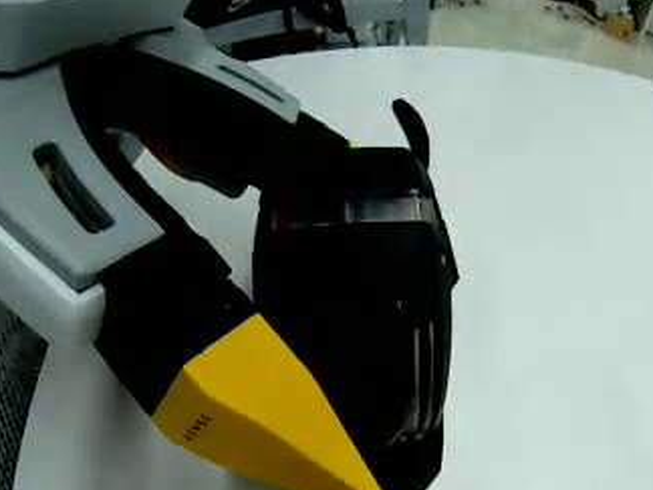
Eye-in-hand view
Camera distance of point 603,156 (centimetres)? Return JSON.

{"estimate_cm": 25.4}

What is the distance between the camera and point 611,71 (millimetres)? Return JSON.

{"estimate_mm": 388}

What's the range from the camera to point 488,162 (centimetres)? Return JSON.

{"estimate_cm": 24.8}

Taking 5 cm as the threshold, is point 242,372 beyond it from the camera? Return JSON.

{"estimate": true}

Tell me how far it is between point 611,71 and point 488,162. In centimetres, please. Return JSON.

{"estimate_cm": 30.8}

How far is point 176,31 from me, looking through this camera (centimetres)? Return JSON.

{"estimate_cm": 13.5}

